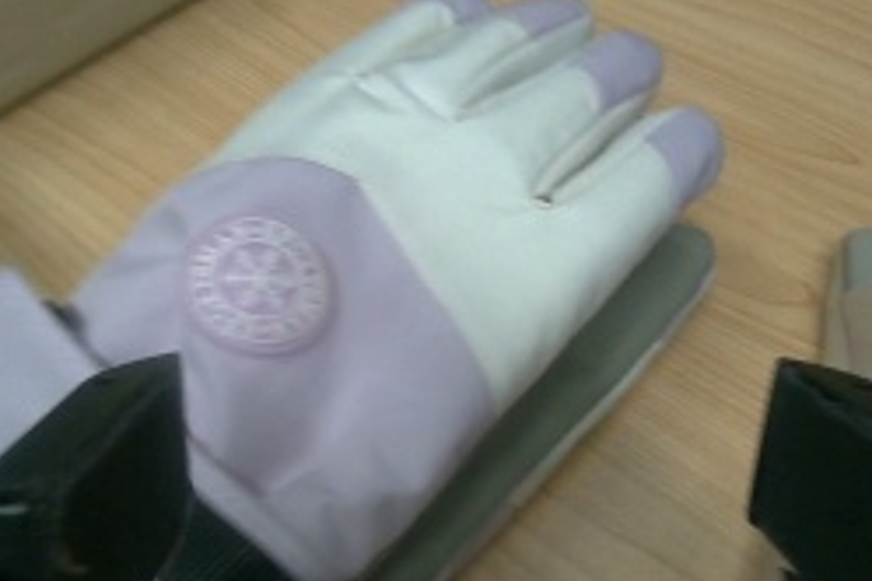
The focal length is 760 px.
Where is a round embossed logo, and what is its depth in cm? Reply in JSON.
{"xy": [257, 288], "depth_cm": 14.6}
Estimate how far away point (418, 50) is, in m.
0.192
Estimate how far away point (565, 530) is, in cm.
18.8
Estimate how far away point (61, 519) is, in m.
0.064
